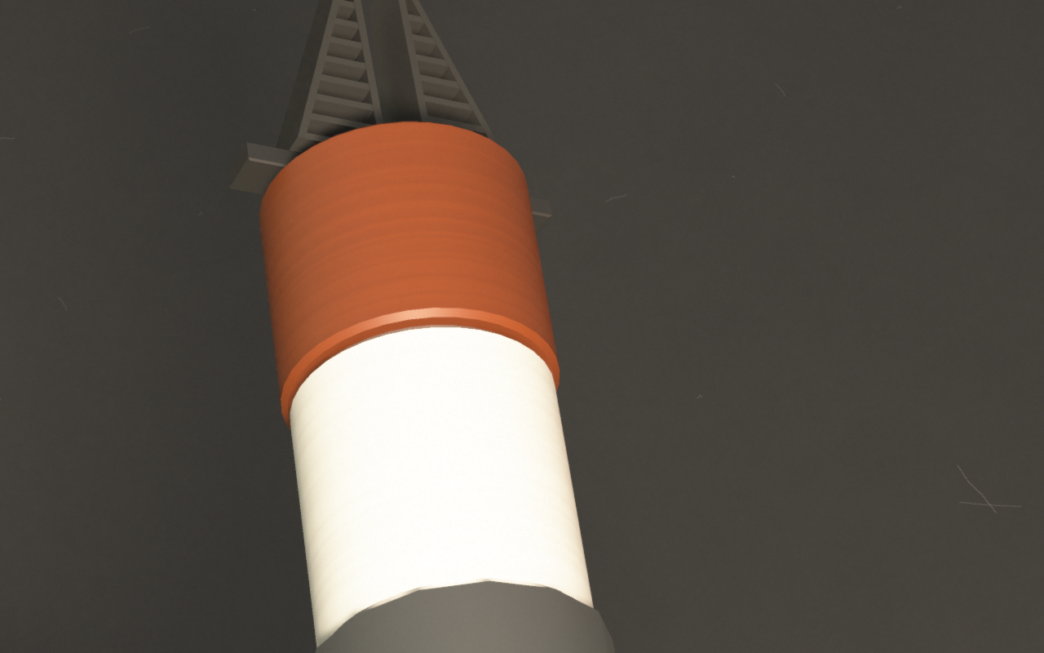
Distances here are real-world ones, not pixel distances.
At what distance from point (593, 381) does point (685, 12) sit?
0.298 metres

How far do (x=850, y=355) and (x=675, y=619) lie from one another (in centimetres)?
21.5

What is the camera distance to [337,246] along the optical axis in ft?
2.850

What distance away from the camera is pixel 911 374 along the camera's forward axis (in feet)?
6.830

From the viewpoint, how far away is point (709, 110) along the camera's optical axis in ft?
7.222

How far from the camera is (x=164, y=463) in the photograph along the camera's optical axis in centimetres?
204.7

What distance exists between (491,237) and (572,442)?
1.184 m

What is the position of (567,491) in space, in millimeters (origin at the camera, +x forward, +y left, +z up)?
(848, -11, -40)

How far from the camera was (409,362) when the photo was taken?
0.845 m

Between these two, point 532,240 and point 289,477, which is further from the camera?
point 289,477

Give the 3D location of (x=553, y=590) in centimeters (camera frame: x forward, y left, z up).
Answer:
(81.2, -0.7, -6.2)

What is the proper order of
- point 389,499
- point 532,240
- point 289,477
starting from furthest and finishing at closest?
point 289,477, point 532,240, point 389,499

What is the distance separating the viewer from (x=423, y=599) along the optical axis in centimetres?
80.3

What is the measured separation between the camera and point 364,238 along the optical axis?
866mm

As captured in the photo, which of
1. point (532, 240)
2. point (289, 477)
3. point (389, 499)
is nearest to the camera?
point (389, 499)

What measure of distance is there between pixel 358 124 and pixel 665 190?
1261 millimetres

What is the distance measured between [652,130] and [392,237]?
1336 millimetres

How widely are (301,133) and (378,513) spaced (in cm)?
12.2

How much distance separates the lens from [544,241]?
214.1cm

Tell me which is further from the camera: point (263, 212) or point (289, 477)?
point (289, 477)

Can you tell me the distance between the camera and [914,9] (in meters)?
2.250

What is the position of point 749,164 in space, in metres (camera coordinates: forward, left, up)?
(2.176, -0.143, 0.102)
